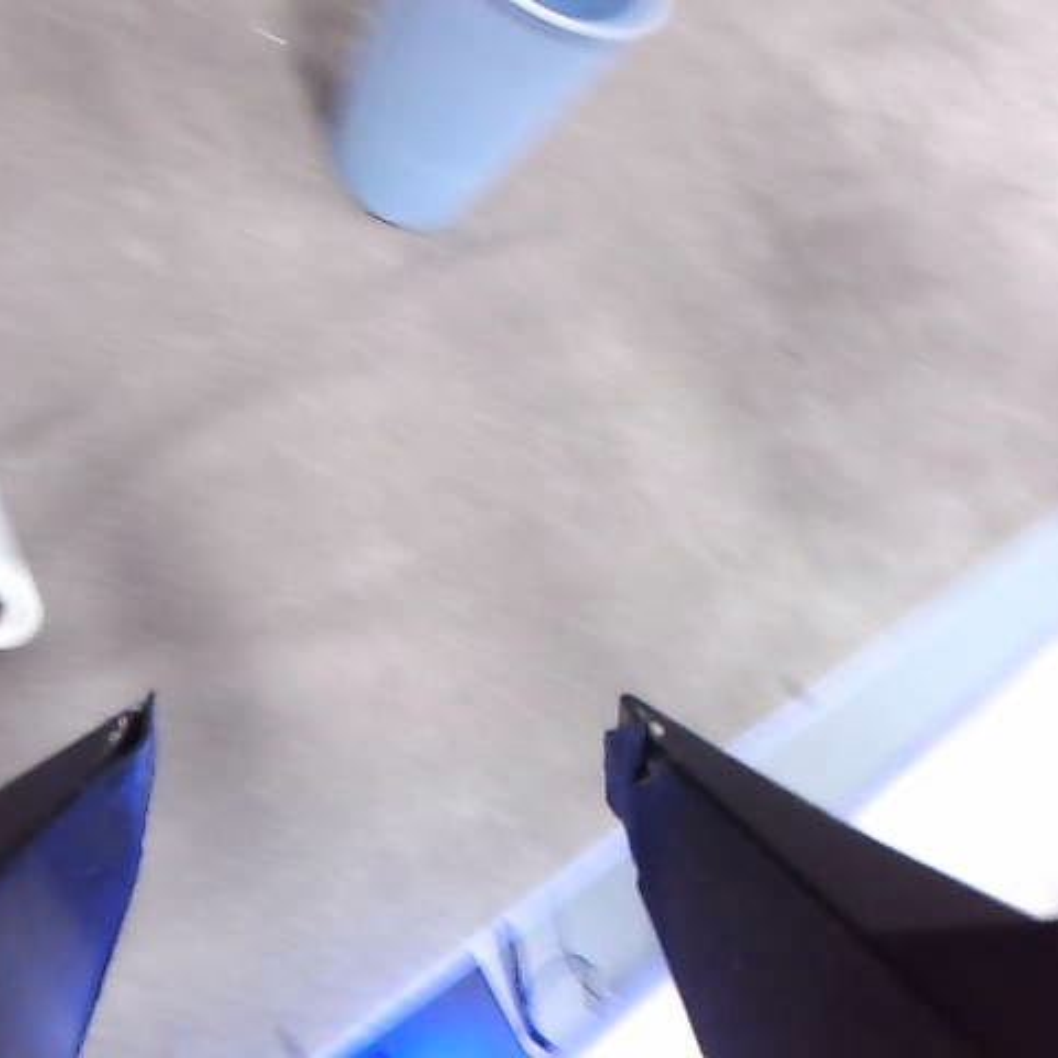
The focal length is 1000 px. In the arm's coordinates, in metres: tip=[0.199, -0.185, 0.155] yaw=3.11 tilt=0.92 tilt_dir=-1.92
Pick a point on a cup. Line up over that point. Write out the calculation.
Cup: pixel (468, 100)
Going straight down, the gripper lands at: (163, 896)
Offset right in the image ≈ 0.059 m
Offset up in the image ≈ 0.234 m
Image right, in the arm's axes = (cos(yaw), sin(yaw)) = (cos(3.11), sin(3.11)) = (-1.000, 0.032)
Image up, in the arm's axes = (-sin(yaw), cos(yaw)) = (-0.032, -1.000)
Move = offset right × image right + offset up × image up = 0.059 × (-1.000, 0.032) + 0.234 × (-0.032, -1.000) = (-0.066, -0.232) m
Goal = tip + move = (0.199, -0.185) + (-0.066, -0.232) = (0.133, -0.417) m
Length of the move = √((-0.066)² + (-0.232)²) = 0.241 m
Already lined up (within 0.02 m)? 0.241 ≥ 0.02, so no
